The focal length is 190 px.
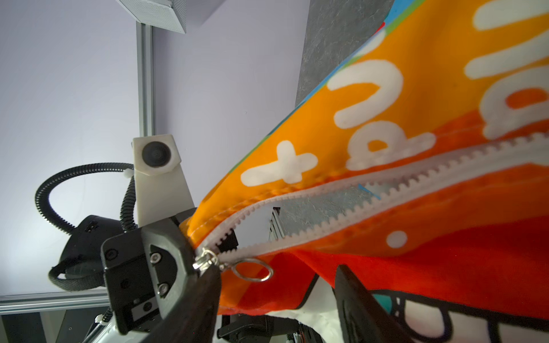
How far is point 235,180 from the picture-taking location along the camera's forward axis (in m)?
0.093

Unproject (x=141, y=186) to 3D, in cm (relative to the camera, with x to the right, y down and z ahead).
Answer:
(-11.9, 1.7, 16.9)

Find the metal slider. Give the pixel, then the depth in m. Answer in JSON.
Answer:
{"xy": [204, 261], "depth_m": 0.103}

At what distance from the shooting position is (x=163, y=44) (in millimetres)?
482

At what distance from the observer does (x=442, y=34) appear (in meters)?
0.067

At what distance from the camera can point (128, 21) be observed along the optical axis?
0.458 m

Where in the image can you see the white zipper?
(394, 198)

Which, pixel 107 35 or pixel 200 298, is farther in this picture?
pixel 107 35

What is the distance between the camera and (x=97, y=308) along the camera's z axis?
0.705 m

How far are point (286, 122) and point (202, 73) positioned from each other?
0.521 meters

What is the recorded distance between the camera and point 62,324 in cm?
66.0

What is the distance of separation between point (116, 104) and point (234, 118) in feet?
0.973

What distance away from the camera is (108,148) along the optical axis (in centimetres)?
51.6

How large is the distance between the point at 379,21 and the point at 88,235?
39.1 cm

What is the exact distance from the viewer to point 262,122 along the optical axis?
0.578 m

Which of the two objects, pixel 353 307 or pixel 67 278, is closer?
pixel 353 307

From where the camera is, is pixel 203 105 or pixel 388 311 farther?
pixel 203 105

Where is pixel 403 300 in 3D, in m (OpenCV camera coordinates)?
(0.065, 0.065, 0.099)

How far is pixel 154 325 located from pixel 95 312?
0.873 m

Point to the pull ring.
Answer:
(252,269)
